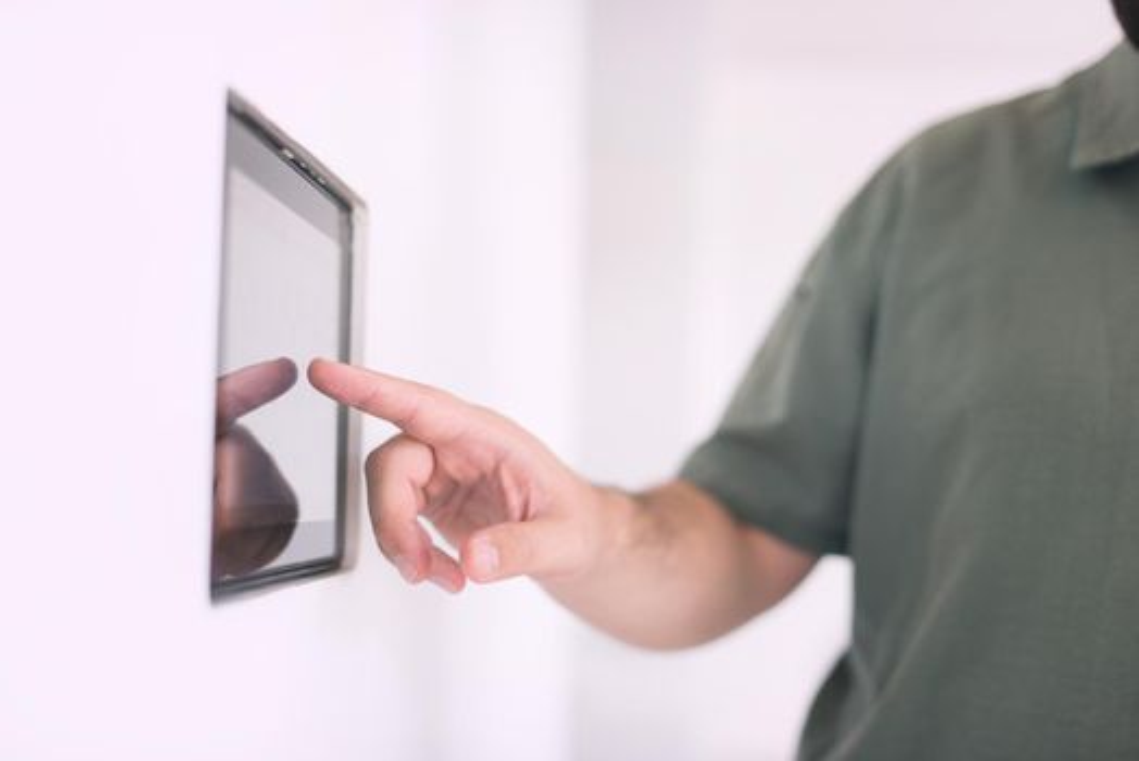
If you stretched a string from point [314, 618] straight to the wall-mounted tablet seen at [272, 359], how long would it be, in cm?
~16.2 cm

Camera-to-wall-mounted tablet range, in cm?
~97.0 cm

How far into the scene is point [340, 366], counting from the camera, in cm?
~100.1 cm

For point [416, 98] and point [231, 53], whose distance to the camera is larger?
point [416, 98]

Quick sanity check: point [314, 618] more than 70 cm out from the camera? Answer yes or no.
yes

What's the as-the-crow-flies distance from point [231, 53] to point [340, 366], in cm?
~17.7 cm

